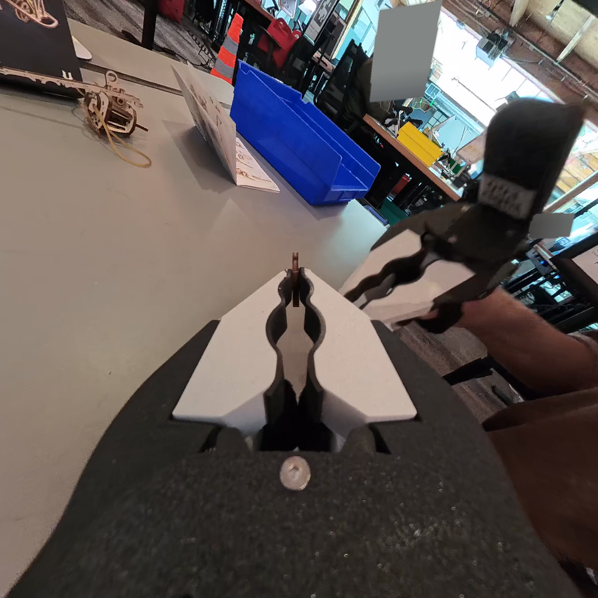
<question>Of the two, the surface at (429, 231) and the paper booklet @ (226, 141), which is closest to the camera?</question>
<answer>surface at (429, 231)</answer>
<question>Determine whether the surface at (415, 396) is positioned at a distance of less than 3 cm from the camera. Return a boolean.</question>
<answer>False</answer>
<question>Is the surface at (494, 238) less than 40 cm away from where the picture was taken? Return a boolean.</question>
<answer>True</answer>
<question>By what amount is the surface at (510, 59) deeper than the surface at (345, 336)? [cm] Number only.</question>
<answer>470.0</answer>
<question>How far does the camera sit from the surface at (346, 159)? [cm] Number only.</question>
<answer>60.6</answer>
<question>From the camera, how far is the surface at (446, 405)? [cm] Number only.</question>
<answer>6.7</answer>
